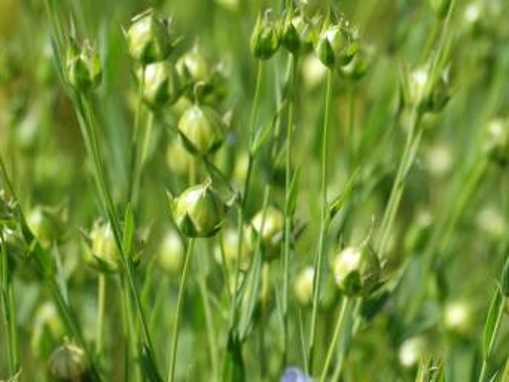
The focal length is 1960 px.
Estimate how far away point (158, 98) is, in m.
0.295
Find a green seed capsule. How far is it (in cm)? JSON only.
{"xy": [198, 211], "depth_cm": 26.4}
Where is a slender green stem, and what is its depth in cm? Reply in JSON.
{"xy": [322, 223], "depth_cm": 27.3}
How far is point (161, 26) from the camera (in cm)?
28.6
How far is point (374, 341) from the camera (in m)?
0.344
